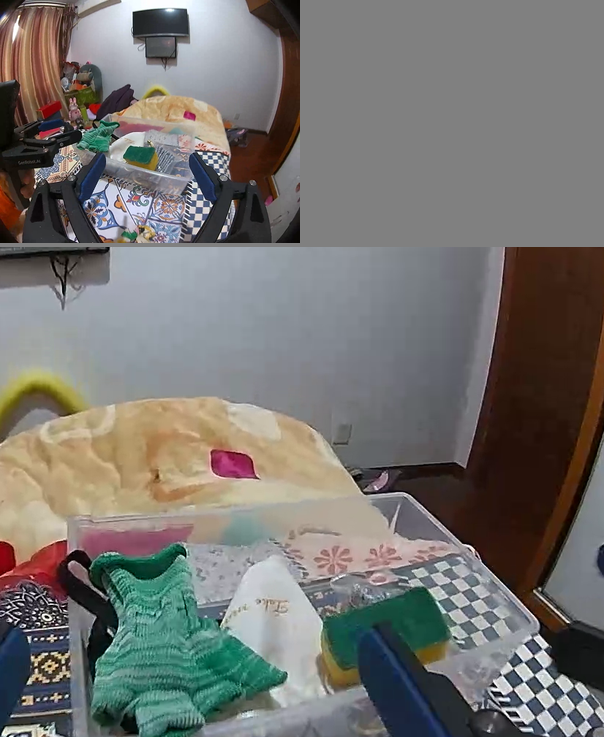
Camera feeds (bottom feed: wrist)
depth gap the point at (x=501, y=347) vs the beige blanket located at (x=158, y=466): 1385 millimetres
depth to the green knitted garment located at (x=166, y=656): 162 millimetres
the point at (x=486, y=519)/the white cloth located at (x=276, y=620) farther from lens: the point at (x=486, y=519)
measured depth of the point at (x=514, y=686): 291 millimetres
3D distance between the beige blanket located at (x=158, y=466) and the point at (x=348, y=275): 1346 millimetres
